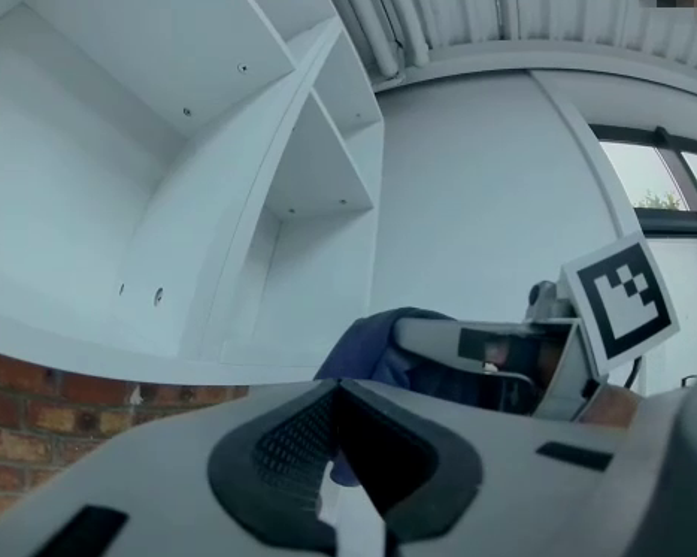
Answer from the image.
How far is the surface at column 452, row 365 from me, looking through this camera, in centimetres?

13.9cm.

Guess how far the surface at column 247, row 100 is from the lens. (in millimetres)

222mm.

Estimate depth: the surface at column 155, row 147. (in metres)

0.251m.

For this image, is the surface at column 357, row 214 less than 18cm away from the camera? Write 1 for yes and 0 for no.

0

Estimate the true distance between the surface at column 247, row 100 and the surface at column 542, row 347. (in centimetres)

37.6cm.

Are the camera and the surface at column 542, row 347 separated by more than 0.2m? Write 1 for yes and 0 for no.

0

